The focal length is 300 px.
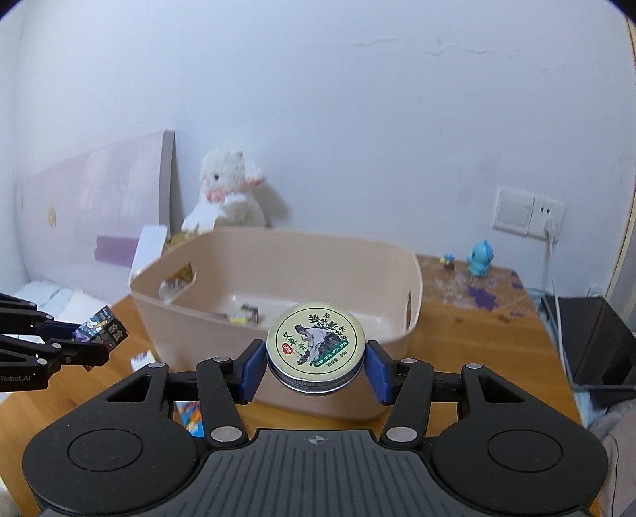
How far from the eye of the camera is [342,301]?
416 mm

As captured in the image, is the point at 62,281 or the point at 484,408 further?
the point at 62,281

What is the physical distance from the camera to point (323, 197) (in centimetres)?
63.4

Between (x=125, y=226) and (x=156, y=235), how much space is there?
1.430ft

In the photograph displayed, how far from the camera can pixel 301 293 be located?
1.409 ft

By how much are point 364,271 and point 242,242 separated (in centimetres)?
17.9

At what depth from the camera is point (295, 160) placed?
613 mm

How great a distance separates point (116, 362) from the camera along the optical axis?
0.325 metres

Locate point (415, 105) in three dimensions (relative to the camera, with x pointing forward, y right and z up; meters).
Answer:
(0.485, 0.191, 0.339)

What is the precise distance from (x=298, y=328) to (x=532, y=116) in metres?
0.621

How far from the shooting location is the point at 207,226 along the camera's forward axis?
49.8cm

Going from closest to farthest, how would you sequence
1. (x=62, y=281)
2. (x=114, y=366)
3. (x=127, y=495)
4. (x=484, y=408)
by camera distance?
(x=127, y=495) < (x=484, y=408) < (x=114, y=366) < (x=62, y=281)

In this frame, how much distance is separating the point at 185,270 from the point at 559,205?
76.6 cm

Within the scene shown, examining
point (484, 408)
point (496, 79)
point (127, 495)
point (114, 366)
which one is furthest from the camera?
point (496, 79)

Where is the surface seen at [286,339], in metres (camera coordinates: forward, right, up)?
(0.134, -0.015, -0.028)

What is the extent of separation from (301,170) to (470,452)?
637 millimetres

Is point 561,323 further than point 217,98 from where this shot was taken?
No

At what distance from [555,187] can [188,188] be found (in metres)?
0.896

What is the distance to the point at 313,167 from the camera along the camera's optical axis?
609 millimetres

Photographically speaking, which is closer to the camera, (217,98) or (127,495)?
(127,495)

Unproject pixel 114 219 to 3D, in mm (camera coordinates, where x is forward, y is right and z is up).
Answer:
(733, -614, 179)

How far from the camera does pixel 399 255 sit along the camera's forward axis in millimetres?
357

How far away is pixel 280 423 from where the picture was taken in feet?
0.877
